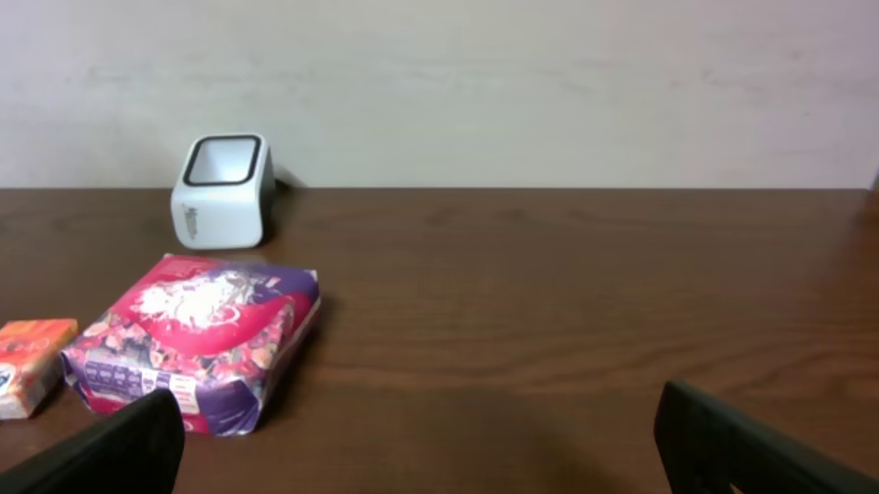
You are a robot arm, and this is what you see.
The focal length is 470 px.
Q: Fingertips: closer than 0.43 m to the orange-and-white packet? (yes/no)
A: Yes.
